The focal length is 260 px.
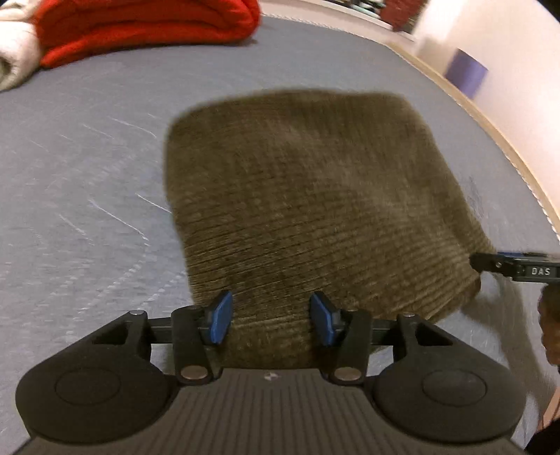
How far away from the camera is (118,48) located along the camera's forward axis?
0.39m

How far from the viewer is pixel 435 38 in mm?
971

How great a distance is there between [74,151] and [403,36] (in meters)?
1.61

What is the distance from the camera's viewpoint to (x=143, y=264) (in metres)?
0.17

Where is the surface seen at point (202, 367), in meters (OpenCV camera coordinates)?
(-0.019, 0.036, 0.063)

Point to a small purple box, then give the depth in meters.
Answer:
(469, 73), 0.836 meters

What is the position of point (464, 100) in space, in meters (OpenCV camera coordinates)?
(0.753, -0.533, 0.722)

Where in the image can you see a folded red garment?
[139,27]

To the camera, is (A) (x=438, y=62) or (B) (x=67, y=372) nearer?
(B) (x=67, y=372)

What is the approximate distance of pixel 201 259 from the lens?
0.15m

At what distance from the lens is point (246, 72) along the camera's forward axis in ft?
1.20

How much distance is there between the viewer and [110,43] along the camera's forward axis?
36.5cm

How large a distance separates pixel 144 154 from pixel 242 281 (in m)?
0.17

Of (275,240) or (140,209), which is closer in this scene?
(275,240)

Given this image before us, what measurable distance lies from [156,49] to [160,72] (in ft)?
0.47

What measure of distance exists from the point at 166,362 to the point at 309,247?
108 millimetres

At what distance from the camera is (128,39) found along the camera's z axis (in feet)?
1.25

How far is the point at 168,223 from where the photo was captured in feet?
0.61

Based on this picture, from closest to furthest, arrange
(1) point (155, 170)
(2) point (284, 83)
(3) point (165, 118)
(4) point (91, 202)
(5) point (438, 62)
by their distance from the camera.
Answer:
(4) point (91, 202) < (1) point (155, 170) < (3) point (165, 118) < (2) point (284, 83) < (5) point (438, 62)

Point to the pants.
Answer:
[315, 209]
